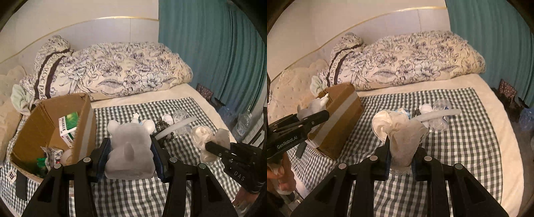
Could you tell me how far apart the open cardboard box located at 50,132 and the green-and-white carton located at 68,128 really are? (Unit: inches)
Answer: 6.3
What's the z-distance of the grey rhino toy located at 130,150 from the camera? (Unit: inches)
Answer: 3.2
Judging from the image, how far is the floral duvet located at 125,73 from the point at 193,109? (Unit: inches)
Answer: 15.6
I want to know how far the green-and-white carton located at 68,128 is from the camera. (Unit: inches)
Answer: 10.9
